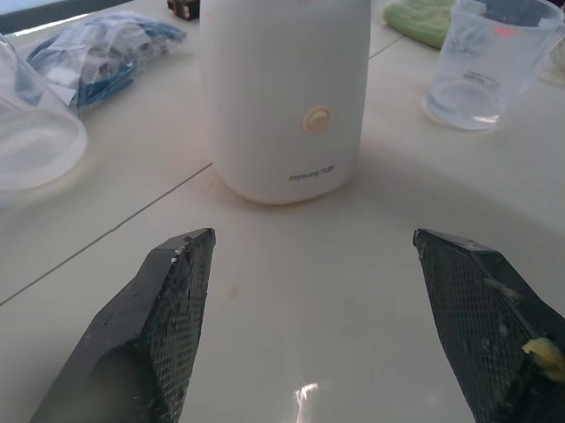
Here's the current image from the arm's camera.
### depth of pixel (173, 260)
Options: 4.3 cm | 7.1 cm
7.1 cm

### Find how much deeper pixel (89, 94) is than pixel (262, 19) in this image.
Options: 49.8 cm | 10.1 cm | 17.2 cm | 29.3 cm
17.2 cm

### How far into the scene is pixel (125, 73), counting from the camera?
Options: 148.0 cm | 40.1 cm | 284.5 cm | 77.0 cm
40.1 cm

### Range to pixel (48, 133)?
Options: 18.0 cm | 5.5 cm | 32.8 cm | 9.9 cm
32.8 cm

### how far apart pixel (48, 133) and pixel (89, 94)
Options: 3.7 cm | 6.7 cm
6.7 cm

